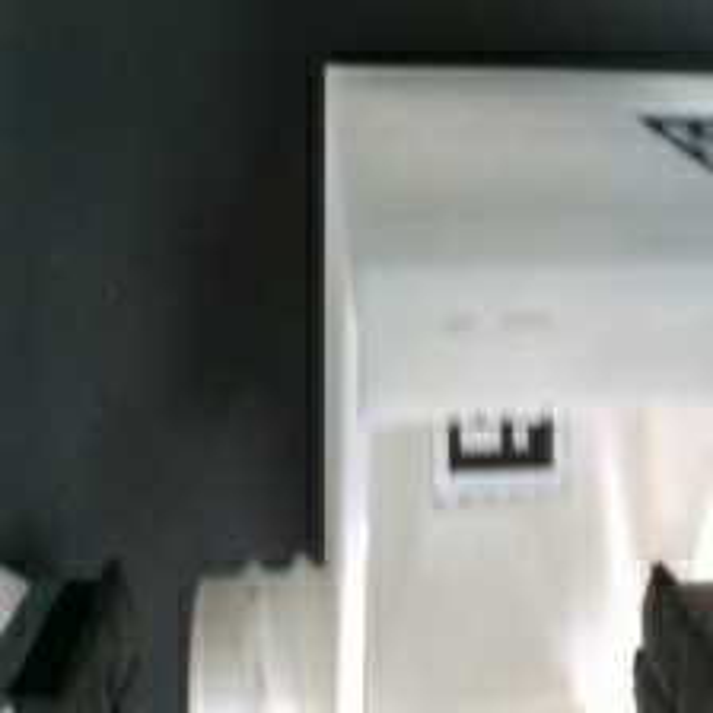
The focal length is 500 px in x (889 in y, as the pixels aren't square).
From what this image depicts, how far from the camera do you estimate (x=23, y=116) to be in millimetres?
95

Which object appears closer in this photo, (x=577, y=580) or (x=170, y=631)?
(x=577, y=580)

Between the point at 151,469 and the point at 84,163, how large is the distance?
0.041m

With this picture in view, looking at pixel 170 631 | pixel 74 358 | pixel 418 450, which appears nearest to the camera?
pixel 418 450

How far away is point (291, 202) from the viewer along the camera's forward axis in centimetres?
10.5

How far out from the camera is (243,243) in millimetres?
106

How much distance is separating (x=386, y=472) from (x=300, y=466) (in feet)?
0.131

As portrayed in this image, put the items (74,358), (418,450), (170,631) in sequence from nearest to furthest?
1. (418,450)
2. (74,358)
3. (170,631)

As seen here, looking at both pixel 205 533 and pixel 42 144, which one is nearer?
pixel 42 144

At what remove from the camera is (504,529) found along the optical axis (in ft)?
0.332

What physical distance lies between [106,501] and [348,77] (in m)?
0.079

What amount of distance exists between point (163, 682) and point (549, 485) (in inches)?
4.05

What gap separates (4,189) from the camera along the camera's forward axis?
9.8 centimetres

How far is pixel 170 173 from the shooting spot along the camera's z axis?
10.1 cm

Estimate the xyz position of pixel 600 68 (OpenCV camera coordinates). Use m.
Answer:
(0.049, -0.033, 0.105)

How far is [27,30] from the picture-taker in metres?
0.091

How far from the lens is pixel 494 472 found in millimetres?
99

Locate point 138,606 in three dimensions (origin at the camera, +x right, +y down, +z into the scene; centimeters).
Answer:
(-5.6, 3.6, 12.8)

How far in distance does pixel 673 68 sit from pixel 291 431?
0.309 feet

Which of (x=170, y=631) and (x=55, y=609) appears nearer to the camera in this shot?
(x=55, y=609)

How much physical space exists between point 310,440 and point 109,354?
0.148ft

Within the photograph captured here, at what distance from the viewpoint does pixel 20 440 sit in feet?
0.367

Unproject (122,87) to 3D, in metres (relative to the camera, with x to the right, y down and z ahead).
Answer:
(-0.045, -0.028, 0.096)
